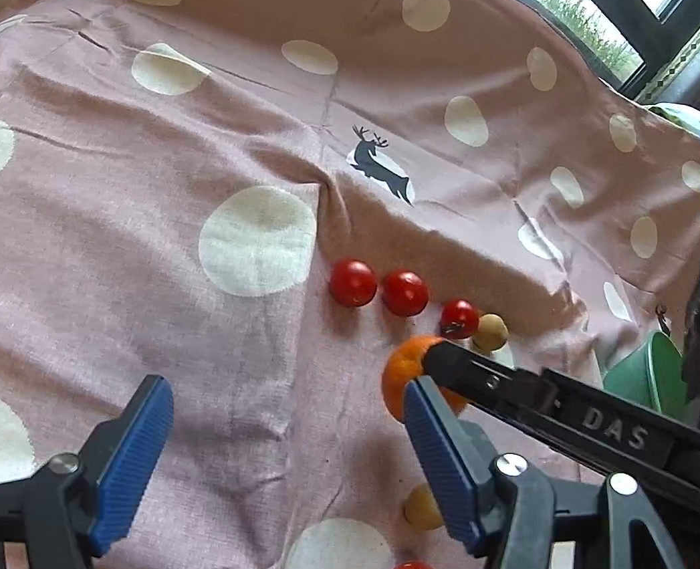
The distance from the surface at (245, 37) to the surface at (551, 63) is 45cm.
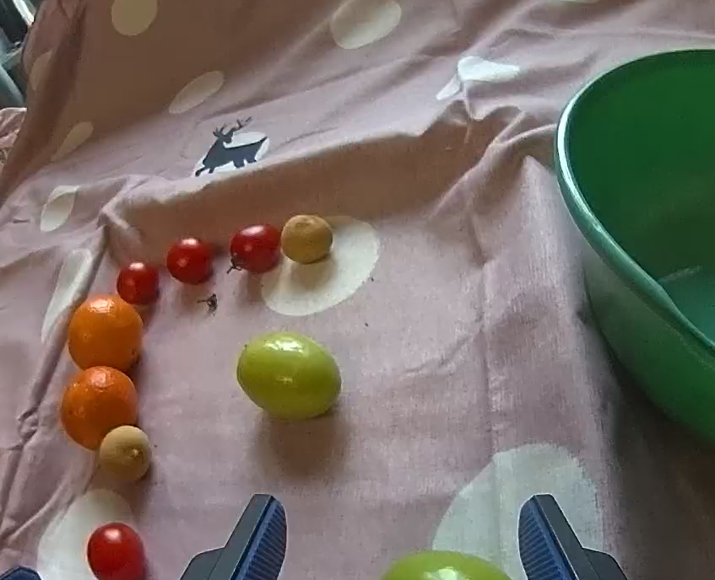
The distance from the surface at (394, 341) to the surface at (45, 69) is 63cm.
